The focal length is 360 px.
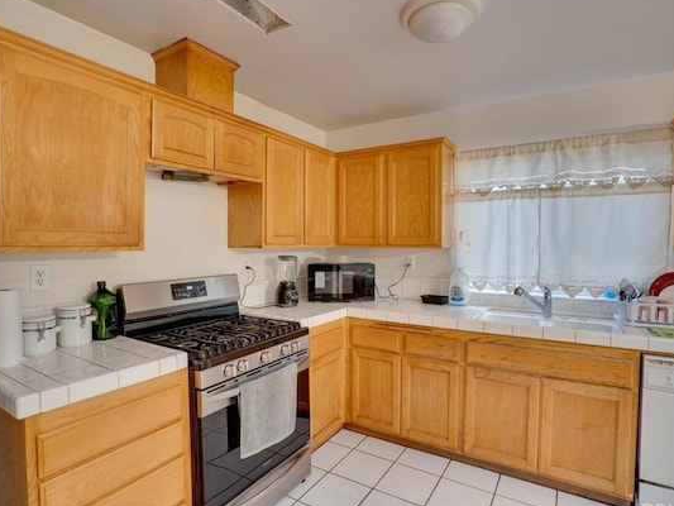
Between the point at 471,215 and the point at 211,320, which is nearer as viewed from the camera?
the point at 211,320

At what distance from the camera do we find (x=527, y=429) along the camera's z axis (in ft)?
6.82

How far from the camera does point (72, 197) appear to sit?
5.11 ft

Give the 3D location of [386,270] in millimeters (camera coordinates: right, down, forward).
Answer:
(446, 152, 3205)

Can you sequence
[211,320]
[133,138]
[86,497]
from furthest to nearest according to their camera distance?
[211,320] → [133,138] → [86,497]

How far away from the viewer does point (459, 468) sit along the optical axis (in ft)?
7.36

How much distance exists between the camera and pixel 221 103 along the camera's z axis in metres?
2.13

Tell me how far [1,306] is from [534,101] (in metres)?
3.18

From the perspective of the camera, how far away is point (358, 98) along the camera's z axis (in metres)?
2.65

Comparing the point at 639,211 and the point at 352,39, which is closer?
the point at 352,39

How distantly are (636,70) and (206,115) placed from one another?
257 cm

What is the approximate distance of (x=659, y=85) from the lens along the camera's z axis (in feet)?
7.11

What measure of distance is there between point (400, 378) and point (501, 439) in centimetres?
70

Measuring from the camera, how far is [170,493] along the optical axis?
1.53 metres

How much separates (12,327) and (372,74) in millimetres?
2199

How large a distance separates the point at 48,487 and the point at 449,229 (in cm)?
262

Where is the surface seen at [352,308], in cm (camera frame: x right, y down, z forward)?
(12, 40, 266)

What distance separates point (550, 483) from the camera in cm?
204

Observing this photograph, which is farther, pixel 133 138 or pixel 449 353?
pixel 449 353

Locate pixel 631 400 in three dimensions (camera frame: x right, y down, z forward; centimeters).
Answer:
(153, 76, 182)

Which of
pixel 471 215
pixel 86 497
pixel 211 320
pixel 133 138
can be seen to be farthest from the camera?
pixel 471 215

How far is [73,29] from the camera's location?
1776 millimetres

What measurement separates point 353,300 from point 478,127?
1671mm
